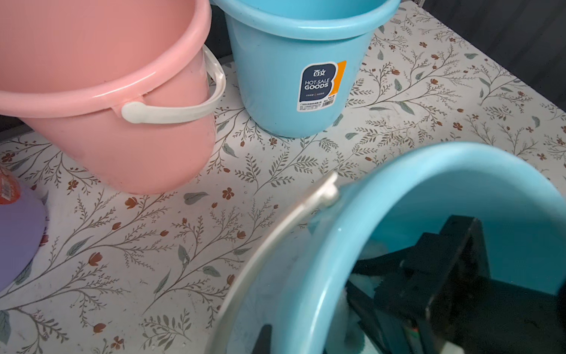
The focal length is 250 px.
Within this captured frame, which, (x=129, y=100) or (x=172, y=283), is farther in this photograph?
(x=172, y=283)

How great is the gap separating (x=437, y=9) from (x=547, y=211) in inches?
28.33

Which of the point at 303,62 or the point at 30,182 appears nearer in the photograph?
the point at 303,62

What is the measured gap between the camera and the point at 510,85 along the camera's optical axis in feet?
1.612

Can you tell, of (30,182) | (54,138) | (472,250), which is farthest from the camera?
(30,182)

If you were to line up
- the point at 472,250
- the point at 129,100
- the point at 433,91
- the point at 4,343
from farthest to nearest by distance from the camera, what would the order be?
the point at 433,91, the point at 4,343, the point at 129,100, the point at 472,250

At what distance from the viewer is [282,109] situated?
0.336 meters

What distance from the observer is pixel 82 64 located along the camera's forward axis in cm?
31.7

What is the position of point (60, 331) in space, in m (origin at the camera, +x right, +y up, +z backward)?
(-0.235, -0.153, -0.258)

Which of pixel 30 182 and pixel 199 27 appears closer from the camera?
pixel 199 27

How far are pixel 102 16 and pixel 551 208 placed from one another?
1.384 feet

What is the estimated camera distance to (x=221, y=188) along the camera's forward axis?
0.353 m

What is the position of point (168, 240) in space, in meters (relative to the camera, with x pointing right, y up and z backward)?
(-0.143, -0.075, -0.313)

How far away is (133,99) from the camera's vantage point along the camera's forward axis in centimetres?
19.3

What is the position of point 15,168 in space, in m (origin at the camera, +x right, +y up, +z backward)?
(-0.369, 0.009, -0.353)

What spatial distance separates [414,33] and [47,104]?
64.0 cm

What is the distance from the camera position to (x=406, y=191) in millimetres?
79

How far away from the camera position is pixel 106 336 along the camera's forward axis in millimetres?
258

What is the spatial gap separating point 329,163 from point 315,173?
0.093 ft

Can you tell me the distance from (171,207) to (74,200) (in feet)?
0.417

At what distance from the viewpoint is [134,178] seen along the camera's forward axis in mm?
290

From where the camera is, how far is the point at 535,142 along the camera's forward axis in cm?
42.2

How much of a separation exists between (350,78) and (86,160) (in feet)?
1.000
